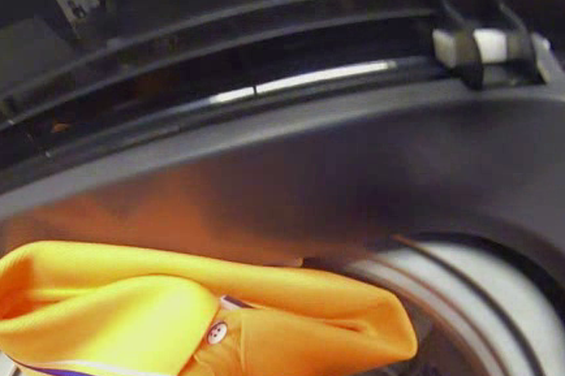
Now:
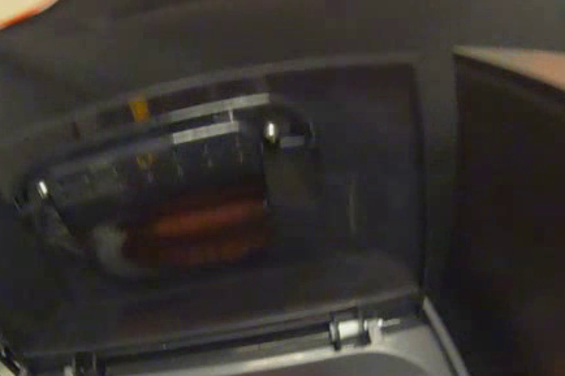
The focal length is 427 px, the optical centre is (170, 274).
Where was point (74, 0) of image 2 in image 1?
out of view
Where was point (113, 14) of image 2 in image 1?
out of view
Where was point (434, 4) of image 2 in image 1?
out of view
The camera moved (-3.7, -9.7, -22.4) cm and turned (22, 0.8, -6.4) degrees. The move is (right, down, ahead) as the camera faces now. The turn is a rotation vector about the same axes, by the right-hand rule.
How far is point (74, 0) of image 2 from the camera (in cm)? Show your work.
Match in image 1: out of view, so can't triangulate
Depth ≈ 49.0 cm
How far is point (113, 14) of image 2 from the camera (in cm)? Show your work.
Match in image 1: out of view, so can't triangulate
Depth ≈ 50.6 cm
